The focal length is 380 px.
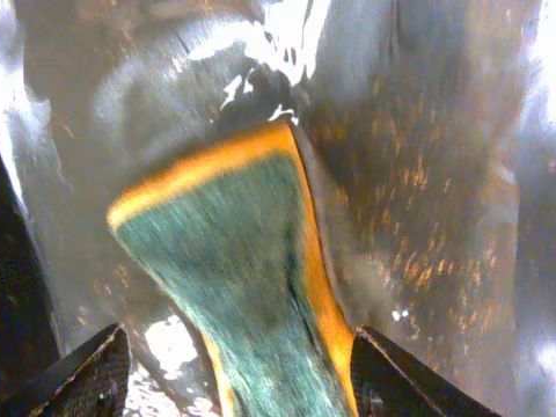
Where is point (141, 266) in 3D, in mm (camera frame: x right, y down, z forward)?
(-45, 19, 120)

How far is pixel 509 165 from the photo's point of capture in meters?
0.119

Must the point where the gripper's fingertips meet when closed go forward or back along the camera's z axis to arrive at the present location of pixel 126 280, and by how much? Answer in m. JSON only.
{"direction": "forward", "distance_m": 0.028}

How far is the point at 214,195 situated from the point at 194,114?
0.085 ft

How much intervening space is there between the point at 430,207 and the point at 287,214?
0.151 ft

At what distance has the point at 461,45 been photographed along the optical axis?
4.36 inches

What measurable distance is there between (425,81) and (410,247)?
50mm

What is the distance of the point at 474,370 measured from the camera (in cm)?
13.6

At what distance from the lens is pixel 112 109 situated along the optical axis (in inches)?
4.37

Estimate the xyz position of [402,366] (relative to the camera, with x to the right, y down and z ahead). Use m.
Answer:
(0.023, 0.029, 0.073)

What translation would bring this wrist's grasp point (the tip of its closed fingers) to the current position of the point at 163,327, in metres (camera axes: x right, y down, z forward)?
(-0.028, 0.006, 0.030)

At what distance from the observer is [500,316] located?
0.431 ft

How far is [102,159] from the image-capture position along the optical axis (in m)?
0.114

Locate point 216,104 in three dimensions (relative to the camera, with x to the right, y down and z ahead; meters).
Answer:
(-0.019, -0.031, 0.111)

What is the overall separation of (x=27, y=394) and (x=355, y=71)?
10.9cm

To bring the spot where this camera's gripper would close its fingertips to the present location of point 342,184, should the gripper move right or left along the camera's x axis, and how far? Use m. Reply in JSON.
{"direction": "right", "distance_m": 0.029}

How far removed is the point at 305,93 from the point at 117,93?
57 millimetres

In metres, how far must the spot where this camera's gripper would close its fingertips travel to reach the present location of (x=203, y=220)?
0.037

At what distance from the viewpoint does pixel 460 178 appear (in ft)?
0.393

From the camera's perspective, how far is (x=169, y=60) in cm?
10.8

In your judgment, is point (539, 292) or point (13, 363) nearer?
point (13, 363)

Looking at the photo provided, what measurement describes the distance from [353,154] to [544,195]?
0.060m

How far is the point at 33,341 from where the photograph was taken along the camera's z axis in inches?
4.59
